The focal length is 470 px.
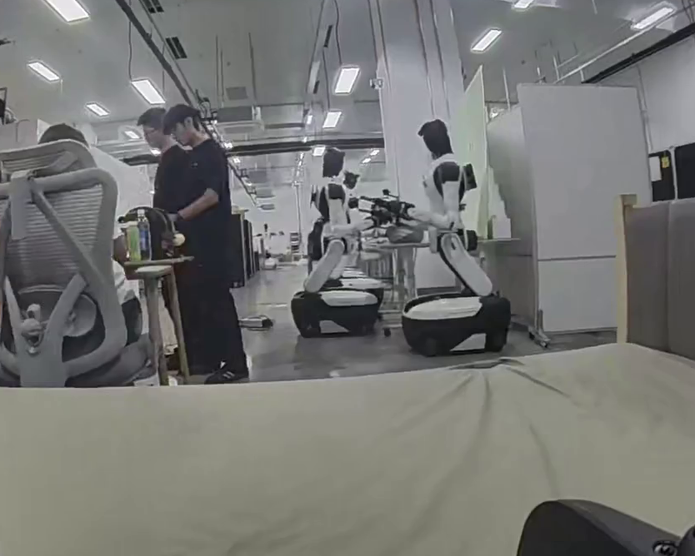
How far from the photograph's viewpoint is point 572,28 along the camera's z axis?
6542 mm

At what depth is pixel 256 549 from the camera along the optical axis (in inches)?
15.97

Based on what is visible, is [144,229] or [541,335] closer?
[144,229]

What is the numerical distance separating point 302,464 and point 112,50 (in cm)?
748.8

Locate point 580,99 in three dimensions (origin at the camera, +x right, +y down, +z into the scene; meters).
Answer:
(1.674, -1.221, 2.976)

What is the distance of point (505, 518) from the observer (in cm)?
44.5

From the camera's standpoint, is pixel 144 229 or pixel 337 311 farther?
pixel 337 311

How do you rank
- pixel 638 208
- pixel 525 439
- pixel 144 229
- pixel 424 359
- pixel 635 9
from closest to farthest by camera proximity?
pixel 525 439, pixel 638 208, pixel 144 229, pixel 424 359, pixel 635 9

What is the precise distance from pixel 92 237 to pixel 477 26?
22.297 feet

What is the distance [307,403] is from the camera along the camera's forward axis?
860mm

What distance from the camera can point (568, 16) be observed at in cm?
645.4

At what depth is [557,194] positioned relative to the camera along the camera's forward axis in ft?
9.999

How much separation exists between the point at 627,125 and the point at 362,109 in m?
5.011

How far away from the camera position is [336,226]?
148.32 inches

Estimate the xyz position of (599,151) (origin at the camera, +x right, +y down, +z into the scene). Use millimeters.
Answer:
(1791, -864, 3001)

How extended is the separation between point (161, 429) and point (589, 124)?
10.864 feet

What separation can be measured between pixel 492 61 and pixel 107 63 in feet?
19.432

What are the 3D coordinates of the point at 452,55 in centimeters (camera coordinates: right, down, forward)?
(148.0, -290.5, 579.6)

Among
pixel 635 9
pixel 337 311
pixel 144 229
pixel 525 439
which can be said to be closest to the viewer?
pixel 525 439

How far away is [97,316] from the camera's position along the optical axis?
122.1 cm

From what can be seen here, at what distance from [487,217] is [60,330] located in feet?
10.303

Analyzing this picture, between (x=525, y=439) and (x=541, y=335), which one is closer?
(x=525, y=439)

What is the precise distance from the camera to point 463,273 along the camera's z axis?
10.244 ft
